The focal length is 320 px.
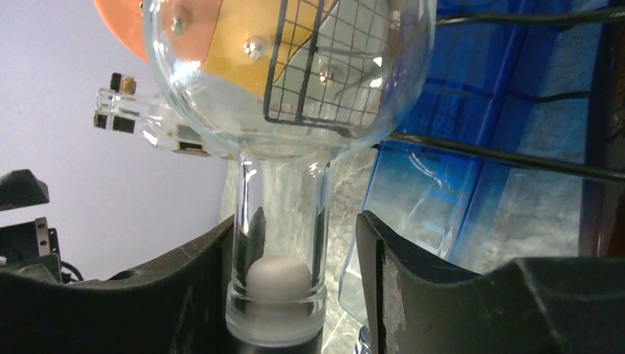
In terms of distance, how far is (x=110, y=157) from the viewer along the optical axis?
76.7 centimetres

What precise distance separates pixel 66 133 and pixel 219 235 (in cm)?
82.6

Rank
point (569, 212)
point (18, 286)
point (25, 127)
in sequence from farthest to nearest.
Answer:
point (25, 127) > point (569, 212) > point (18, 286)

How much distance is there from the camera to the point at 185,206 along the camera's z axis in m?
0.867

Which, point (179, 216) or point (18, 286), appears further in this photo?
point (179, 216)

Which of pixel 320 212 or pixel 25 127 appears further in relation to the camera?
pixel 25 127

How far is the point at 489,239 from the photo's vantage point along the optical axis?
0.208 metres

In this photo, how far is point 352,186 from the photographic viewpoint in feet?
1.151

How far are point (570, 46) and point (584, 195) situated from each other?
8.2 centimetres

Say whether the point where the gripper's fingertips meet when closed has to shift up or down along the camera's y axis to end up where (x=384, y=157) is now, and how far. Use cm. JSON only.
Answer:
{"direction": "up", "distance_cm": 2.9}

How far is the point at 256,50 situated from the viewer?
0.281 ft

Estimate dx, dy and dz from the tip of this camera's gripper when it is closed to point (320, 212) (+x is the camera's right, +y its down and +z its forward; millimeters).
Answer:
(6, -7, -45)

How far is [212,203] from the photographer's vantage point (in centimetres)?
89.8

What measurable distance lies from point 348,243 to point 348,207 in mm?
38

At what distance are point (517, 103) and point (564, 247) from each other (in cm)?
8.4

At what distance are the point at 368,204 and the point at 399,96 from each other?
10.4cm

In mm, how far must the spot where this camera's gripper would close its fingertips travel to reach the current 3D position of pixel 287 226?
51

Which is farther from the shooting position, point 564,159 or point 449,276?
point 564,159

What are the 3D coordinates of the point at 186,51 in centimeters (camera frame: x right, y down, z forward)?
(-3.6, -3.4, 8.7)

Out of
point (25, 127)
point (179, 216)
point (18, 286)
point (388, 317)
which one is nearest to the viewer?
point (18, 286)

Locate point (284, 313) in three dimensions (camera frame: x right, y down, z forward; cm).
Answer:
(-1.0, 3.9, 9.0)

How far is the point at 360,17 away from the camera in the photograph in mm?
86

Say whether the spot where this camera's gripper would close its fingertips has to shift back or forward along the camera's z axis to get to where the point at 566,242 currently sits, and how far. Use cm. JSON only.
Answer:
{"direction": "forward", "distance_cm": 2.0}

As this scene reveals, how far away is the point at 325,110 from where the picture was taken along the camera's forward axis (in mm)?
93

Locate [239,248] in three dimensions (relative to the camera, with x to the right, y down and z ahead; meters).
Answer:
(-0.024, 0.023, 0.099)

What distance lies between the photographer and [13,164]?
27.13 inches

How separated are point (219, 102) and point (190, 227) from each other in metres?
0.873
